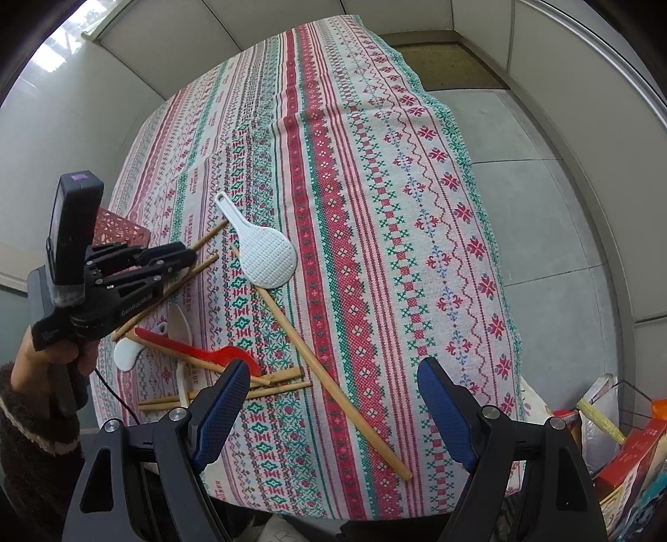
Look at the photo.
sensor-to-red spoon at pixel (200, 352) distance - 203 mm
farther from viewpoint point (500, 334) vs point (335, 96) - point (335, 96)
farther from lens, point (304, 507) or point (139, 173) - point (139, 173)
sensor-to-point (517, 247) distance - 433 mm
nearer the camera, point (299, 139) or point (340, 460) - point (340, 460)
